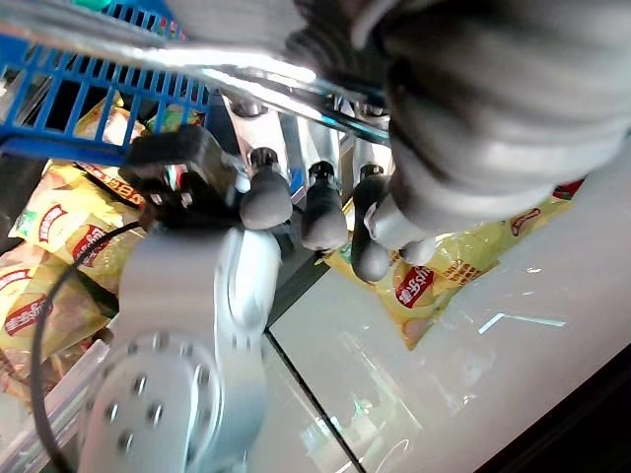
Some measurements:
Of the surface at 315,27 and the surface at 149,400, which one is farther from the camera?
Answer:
the surface at 149,400
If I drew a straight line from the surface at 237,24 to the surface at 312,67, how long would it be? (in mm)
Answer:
roughly 21 mm
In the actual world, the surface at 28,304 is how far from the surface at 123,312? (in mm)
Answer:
The distance is about 652 mm.
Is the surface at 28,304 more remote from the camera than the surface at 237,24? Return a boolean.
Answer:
True
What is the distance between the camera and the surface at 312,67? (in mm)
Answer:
About 81 mm.
